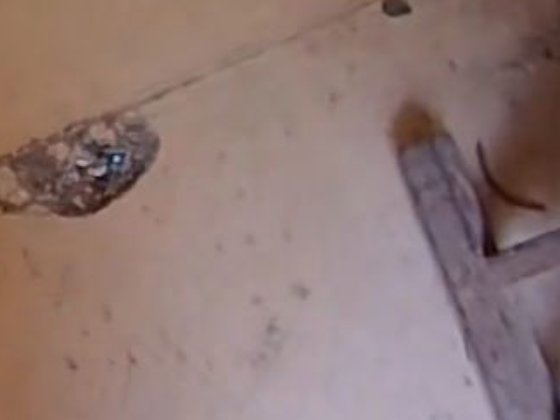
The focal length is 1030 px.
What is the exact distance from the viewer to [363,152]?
701mm

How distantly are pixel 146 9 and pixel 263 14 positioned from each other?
0.272ft

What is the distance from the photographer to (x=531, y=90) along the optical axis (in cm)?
75.5

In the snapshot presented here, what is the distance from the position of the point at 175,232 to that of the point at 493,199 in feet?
0.690

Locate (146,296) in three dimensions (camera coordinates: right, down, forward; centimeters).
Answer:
(-8.6, 5.6, 66.4)

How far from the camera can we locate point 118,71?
70.1cm

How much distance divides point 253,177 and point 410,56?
13.6 cm

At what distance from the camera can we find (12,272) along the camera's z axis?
2.161 feet

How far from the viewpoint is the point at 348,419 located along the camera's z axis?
66.3 cm

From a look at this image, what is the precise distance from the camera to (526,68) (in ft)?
2.376

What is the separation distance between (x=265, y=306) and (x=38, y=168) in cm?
17.5

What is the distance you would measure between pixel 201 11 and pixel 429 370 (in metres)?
0.284

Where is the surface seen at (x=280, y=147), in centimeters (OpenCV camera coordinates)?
(0.0, -4.2, 69.4)

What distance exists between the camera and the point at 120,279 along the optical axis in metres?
0.665

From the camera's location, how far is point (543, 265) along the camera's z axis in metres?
0.637

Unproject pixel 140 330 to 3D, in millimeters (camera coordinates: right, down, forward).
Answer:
(-89, 77, 658)

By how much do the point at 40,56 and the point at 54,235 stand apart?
12.9 cm

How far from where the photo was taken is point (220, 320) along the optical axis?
2.181 ft
